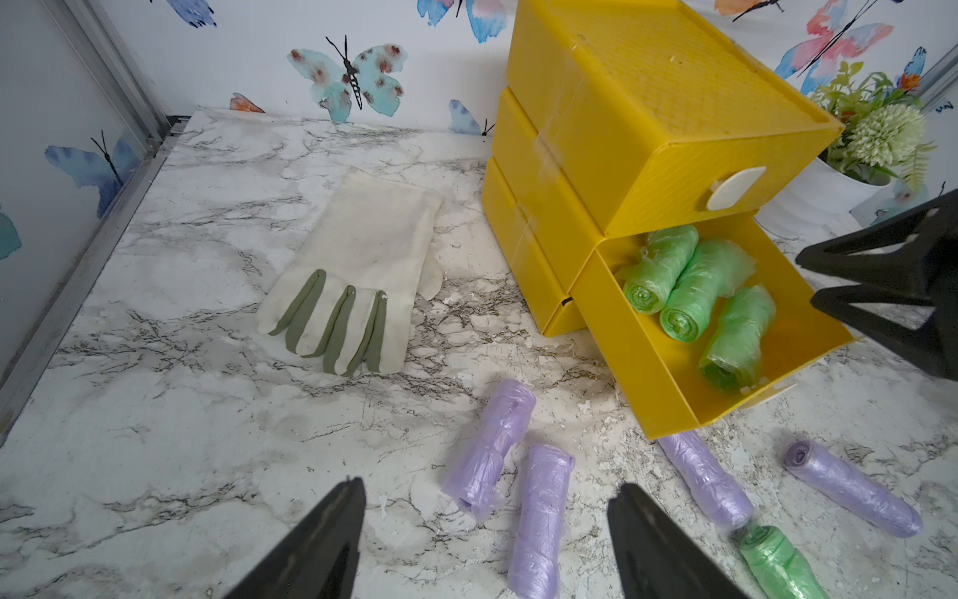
the crinkly green roll located at (650, 277) depth - 29 centimeters
the pale rubber glove located at (341, 298) forward separation from the jaw tips along the approach axis - 25 centimeters
the bottom drawer located at (673, 400) lateral position vs fingertips - Right: 13 centimeters
